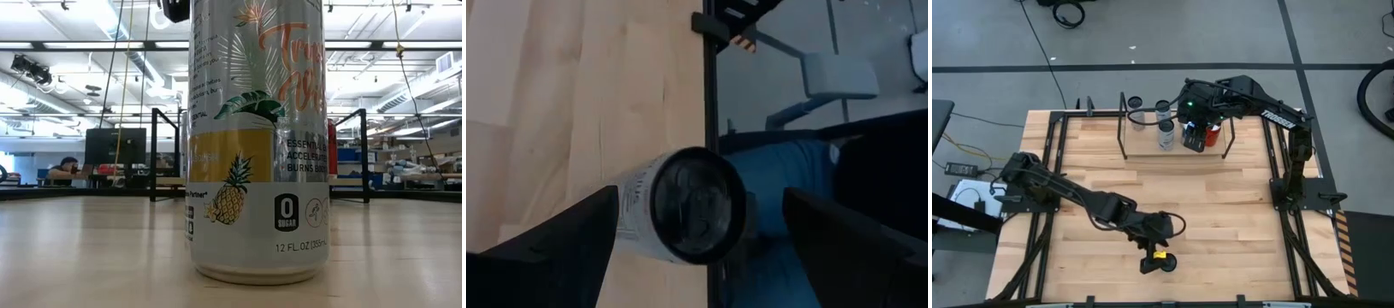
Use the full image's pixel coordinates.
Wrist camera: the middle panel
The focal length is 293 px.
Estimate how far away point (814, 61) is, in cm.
60.7
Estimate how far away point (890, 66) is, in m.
2.704
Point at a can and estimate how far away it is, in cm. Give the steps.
Pixel: (680, 206)
Edges: (676, 150), (684, 263)
Size in pixels = sqrt((684 - 676)^2 + (263 - 150)^2) = 113 px
True size: about 5.2 cm
Distance from the camera = focal length * true size / size in pixels = 293 * 5.2 / 113 = 13.5 cm
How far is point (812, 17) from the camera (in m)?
2.151
